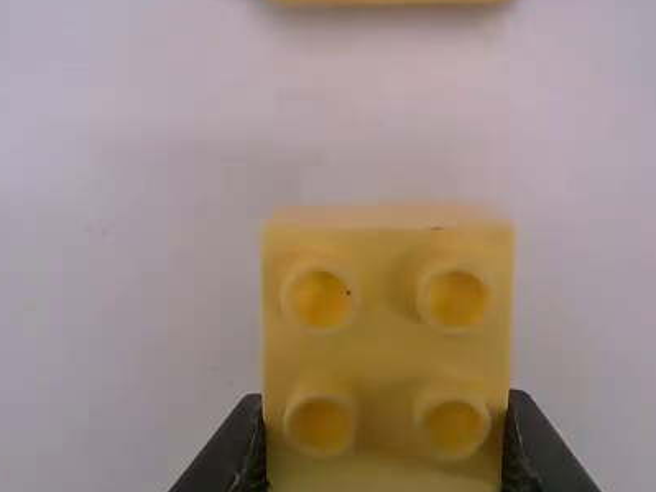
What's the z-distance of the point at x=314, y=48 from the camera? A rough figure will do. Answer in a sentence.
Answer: The point at x=314, y=48 lies at roughly 13 cm from the camera.
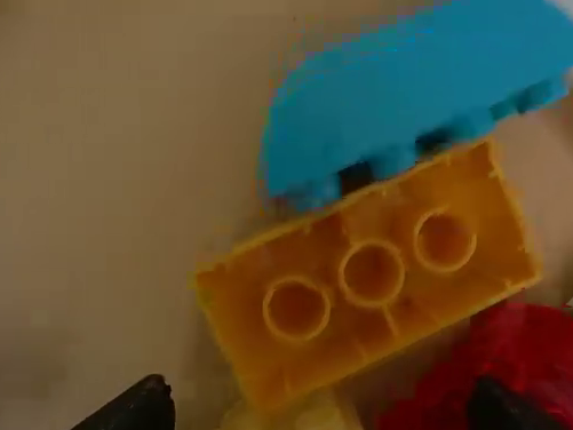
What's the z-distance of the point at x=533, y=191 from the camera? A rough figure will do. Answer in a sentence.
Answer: The point at x=533, y=191 lies at roughly 11 cm from the camera.
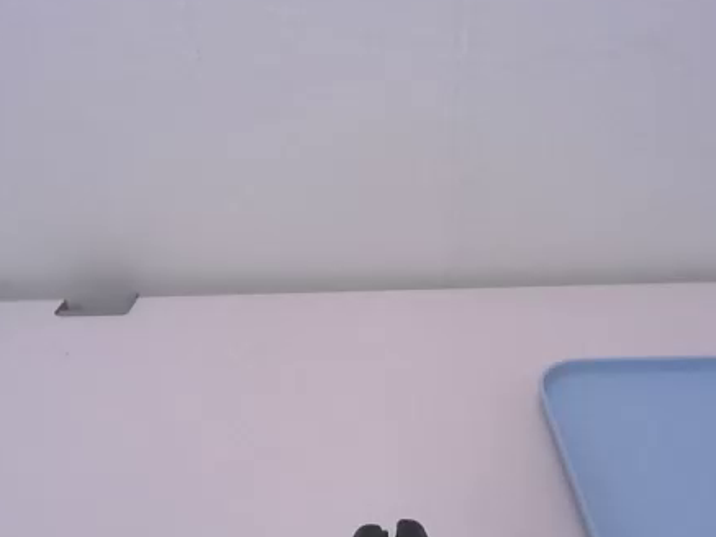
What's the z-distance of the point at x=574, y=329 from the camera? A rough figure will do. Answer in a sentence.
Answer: The point at x=574, y=329 lies at roughly 50 cm from the camera.
